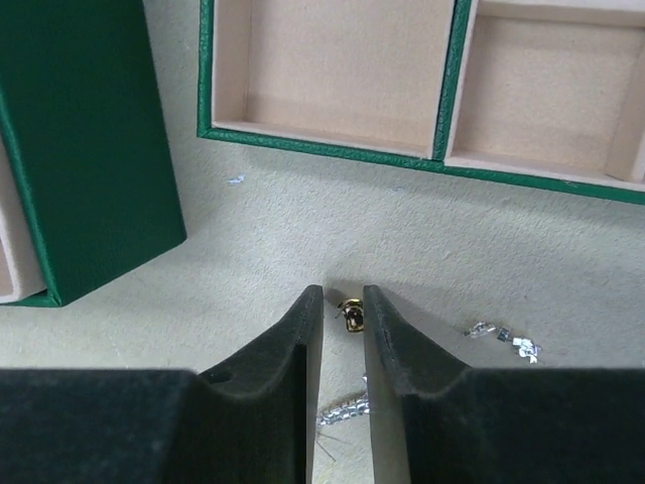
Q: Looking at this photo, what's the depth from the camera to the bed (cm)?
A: Bed not found.
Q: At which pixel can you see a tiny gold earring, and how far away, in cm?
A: [352, 316], 15.4 centimeters
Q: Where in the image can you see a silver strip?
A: [345, 408]
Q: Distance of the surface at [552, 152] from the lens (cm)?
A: 12.0 centimeters.
